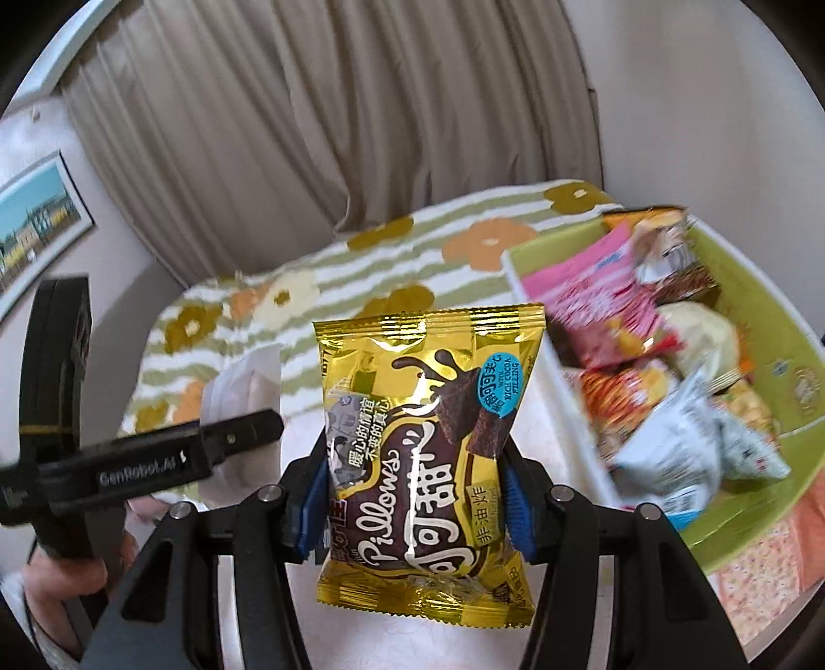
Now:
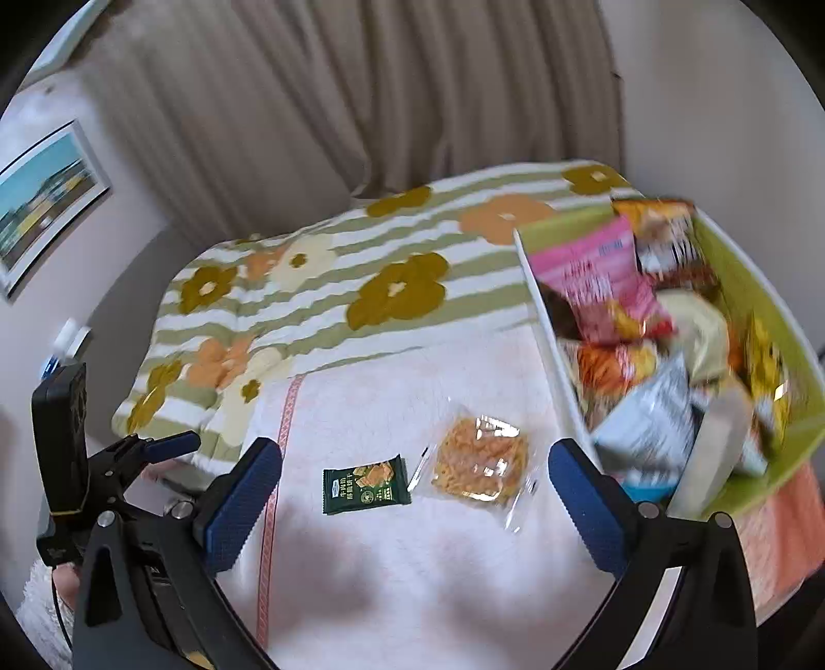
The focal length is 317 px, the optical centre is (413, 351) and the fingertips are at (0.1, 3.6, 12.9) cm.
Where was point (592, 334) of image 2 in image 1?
[593, 358]
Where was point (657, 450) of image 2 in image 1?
[687, 467]
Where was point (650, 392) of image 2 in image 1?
[676, 409]
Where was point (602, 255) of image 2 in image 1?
[599, 270]
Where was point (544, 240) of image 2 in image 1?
[537, 260]
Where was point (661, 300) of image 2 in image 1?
[664, 312]
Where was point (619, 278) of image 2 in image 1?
[618, 293]
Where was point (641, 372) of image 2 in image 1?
[653, 393]
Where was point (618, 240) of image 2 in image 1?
[616, 252]
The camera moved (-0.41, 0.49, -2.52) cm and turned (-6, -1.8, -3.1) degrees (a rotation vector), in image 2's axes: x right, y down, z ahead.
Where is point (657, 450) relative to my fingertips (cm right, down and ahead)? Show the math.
In image 1: (687, 467)
Lens distortion: too large to triangulate
Depth ≈ 15.6 cm
Right of the camera ≈ 16.2 cm
Down from the camera ≈ 6.5 cm
Offset = (right, down, depth) - fingertips = (16.2, 6.5, 15.6) - (0.1, 3.6, 12.9) = (16.1, 2.9, 2.7) cm
Is that point where the fingertips would close? no
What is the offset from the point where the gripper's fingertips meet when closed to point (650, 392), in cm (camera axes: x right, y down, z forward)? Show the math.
In image 1: (676, 409)
Lens distortion: too large to triangulate
Depth ≈ 17.0 cm
Right of the camera ≈ 16.2 cm
Down from the camera ≈ 2.8 cm
Offset = (right, down, depth) - fingertips = (16.2, 2.8, 17.0) - (0.1, 3.6, 12.9) = (16.1, -0.8, 4.1) cm
Is that point where the fingertips would close? no
